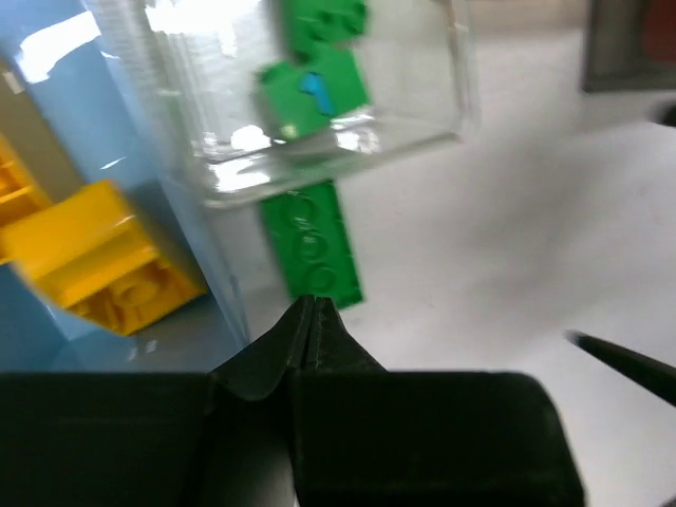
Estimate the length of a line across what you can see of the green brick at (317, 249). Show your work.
Actual size ≈ 3.1 cm
Opposite edges: (278, 259), (347, 242)
Size in pixels = sqrt((347 - 278)^2 + (259 - 242)^2) = 71 px
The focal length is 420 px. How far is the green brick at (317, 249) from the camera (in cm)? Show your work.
Depth = focal length * actual size / size in pixels = 420 * 3.1 / 71 = 18.3 cm
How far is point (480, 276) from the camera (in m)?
0.22
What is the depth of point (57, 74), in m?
0.14
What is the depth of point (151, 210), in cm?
15.9
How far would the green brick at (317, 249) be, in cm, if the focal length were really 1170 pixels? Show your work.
Depth = focal length * actual size / size in pixels = 1170 * 3.1 / 71 = 51.1 cm
